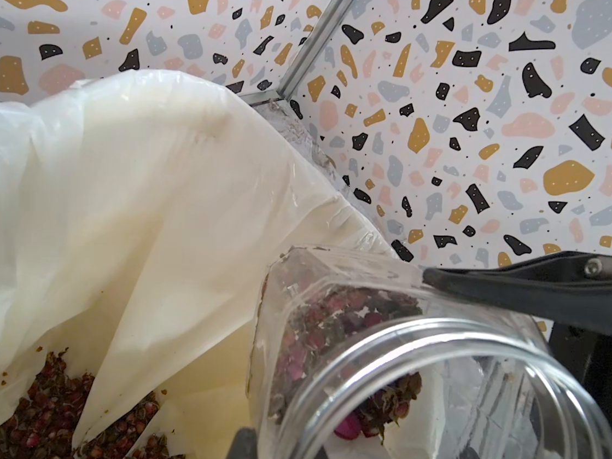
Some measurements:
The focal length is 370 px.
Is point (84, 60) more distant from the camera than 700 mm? no
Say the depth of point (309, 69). 810 mm
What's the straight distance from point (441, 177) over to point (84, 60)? 621 mm
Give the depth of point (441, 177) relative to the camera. 740 mm
